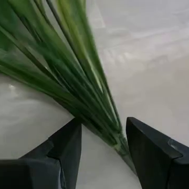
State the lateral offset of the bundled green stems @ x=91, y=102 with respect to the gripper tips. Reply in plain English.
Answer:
About 0.8 cm left, I think.
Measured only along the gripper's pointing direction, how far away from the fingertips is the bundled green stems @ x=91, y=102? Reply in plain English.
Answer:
It's 1.0 cm.
